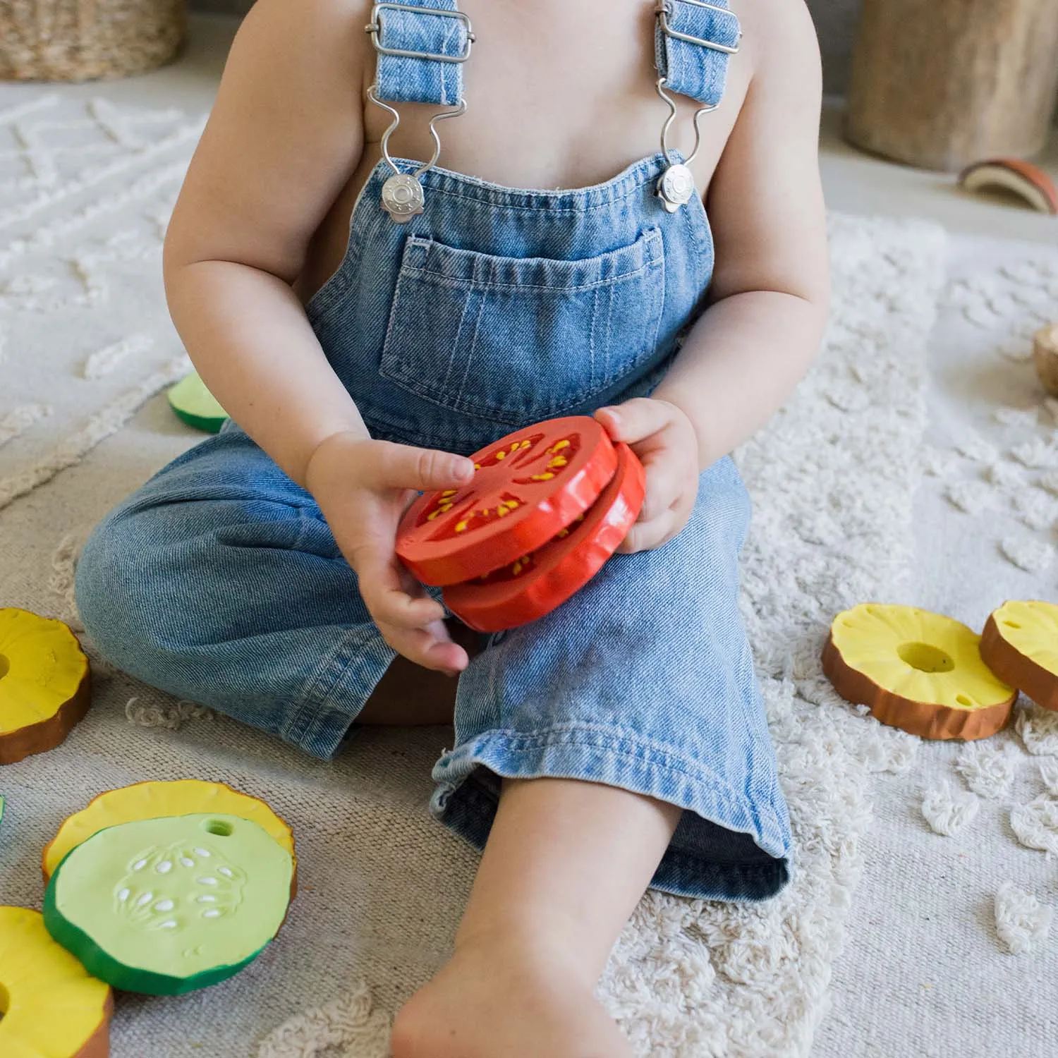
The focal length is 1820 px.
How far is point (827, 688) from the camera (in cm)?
65.6
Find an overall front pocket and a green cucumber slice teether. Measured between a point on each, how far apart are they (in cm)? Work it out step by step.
Overall front pocket: pixel (520, 326), depth ≈ 62.5 cm
Green cucumber slice teether: pixel (169, 901), depth ≈ 52.2 cm
Offset across the image ≈ 20.3 cm
Depth offset = 62.5 - 52.2 = 10.3 cm
Straight-line distance = sqrt(offset across the image^2 + depth offset^2) = sqrt(20.3^2 + 10.3^2) = 22.8 cm
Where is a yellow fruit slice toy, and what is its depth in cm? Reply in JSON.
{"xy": [160, 808], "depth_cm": 56.7}
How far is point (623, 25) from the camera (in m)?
0.61
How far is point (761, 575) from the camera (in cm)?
71.7
